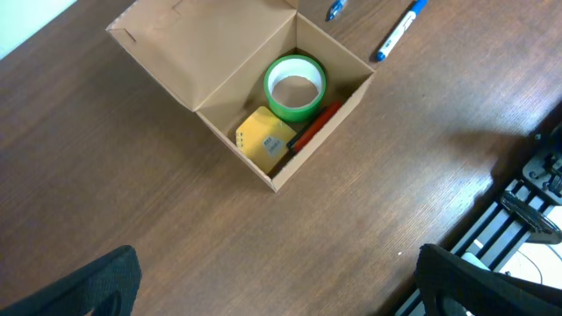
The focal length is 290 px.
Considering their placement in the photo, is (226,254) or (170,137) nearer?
(226,254)

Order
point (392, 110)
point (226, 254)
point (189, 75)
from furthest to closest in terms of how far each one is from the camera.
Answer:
point (392, 110)
point (226, 254)
point (189, 75)

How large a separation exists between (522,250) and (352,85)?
0.330 m

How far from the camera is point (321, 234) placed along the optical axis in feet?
1.349

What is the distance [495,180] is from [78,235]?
63.0 centimetres

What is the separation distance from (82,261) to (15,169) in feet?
0.643

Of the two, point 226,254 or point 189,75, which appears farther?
point 226,254

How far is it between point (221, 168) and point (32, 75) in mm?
388

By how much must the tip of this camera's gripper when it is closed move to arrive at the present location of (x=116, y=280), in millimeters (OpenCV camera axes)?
(-47, 2, -13)

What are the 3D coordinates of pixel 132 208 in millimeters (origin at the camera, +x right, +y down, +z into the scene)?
(-229, 77, 435)

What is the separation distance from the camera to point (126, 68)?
19.29 inches

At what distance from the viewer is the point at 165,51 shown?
1.219 ft

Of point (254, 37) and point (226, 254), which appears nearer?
point (254, 37)

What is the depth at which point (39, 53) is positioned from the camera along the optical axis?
50.5cm

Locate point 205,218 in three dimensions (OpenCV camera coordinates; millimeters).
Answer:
(-114, 89, 425)

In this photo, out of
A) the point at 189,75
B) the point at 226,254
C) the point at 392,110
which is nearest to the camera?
the point at 189,75

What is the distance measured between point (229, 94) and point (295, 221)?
8.02 inches

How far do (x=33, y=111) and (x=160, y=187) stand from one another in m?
0.270

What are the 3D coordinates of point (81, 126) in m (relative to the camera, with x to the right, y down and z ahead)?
(-0.333, -0.053, 0.470)

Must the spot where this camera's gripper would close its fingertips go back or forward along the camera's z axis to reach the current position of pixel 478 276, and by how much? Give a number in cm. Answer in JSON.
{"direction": "back", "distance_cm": 2.5}

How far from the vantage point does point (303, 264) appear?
40.4 centimetres

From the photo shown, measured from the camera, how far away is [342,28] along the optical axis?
48.1 cm

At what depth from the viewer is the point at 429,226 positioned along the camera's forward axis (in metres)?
0.406

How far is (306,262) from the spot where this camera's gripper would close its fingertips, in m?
0.331

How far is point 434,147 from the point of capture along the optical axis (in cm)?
43.0

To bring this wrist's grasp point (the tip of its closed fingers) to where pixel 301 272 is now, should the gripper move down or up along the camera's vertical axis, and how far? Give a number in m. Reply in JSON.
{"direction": "down", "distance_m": 0.127}

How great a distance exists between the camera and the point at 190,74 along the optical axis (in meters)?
0.365
